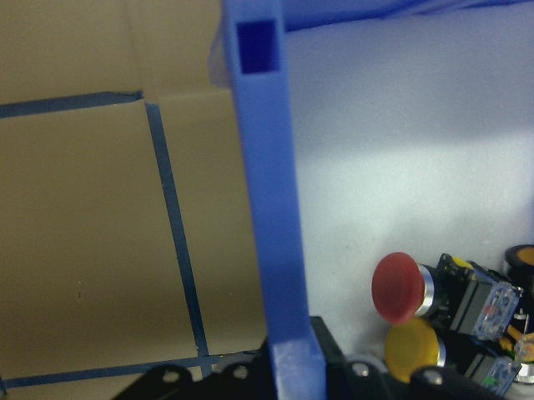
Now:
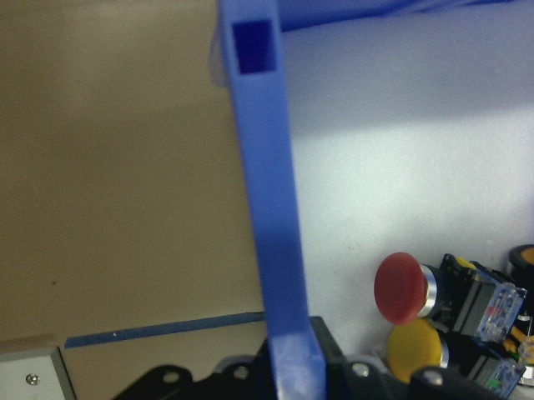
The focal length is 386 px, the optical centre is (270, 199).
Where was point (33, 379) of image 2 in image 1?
out of view
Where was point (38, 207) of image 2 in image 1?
out of view
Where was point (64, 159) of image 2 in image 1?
out of view
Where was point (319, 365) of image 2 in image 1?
moved
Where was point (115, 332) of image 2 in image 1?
out of view
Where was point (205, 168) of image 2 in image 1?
out of view
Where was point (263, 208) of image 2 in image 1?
moved
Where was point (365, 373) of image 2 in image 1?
on the gripper
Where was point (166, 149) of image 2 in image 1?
out of view
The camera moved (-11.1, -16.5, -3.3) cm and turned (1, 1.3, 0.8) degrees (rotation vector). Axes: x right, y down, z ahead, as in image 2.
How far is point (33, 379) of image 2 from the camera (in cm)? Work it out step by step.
Same point in image 1: out of view, so can't triangulate
Estimated depth ≈ 32.6 cm
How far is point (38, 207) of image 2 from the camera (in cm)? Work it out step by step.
Same point in image 1: out of view, so can't triangulate
Estimated depth ≈ 28.8 cm
